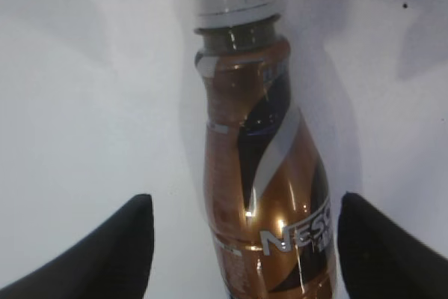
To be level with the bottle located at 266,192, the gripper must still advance 22 millimeters.
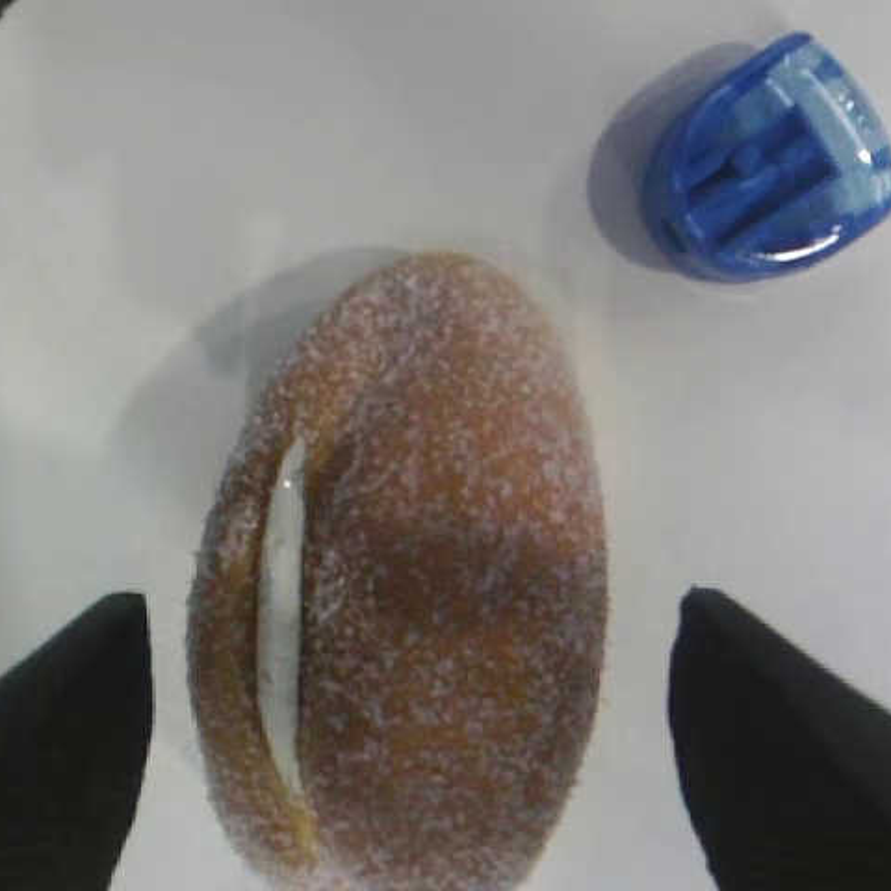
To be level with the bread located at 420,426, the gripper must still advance 14 millimeters.
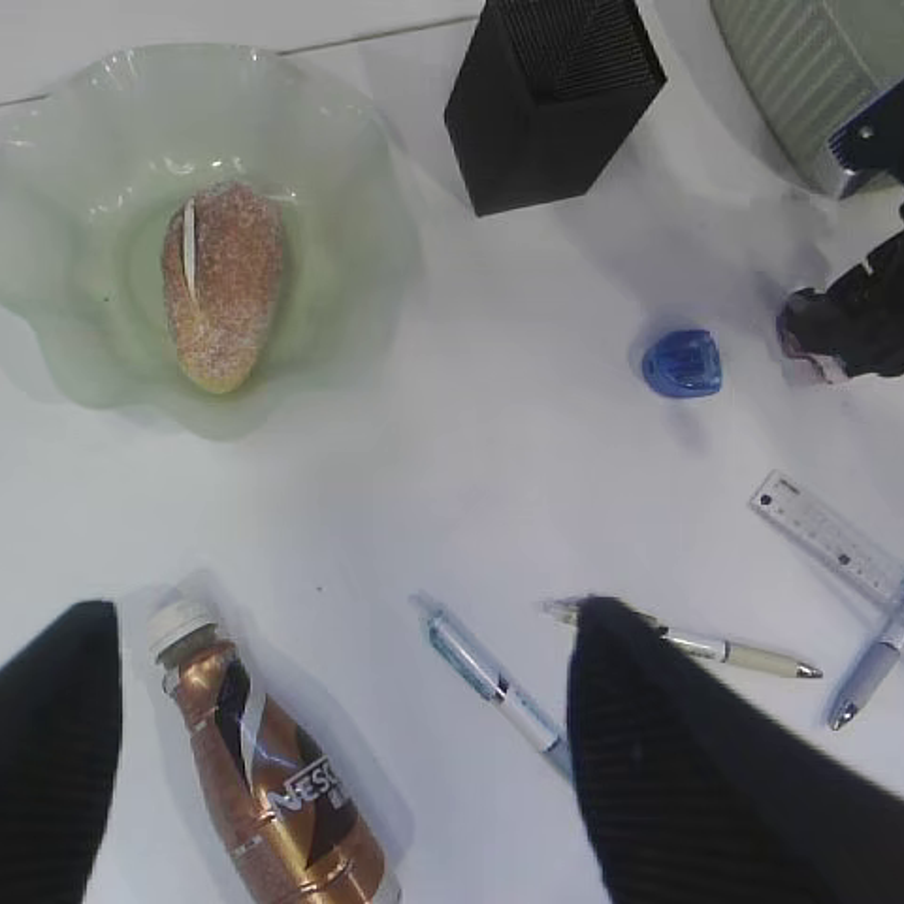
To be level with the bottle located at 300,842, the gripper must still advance 196 millimeters.
